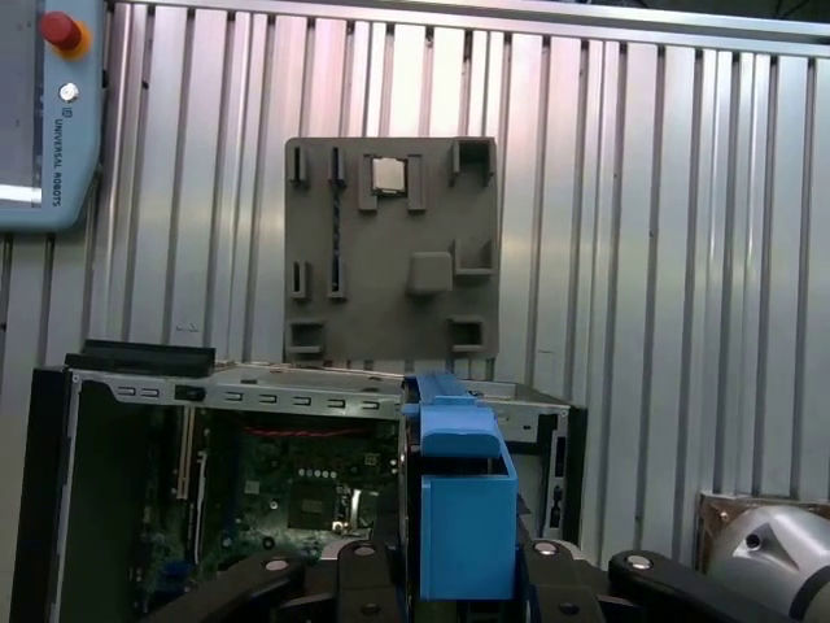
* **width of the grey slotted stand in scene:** 8.0 in
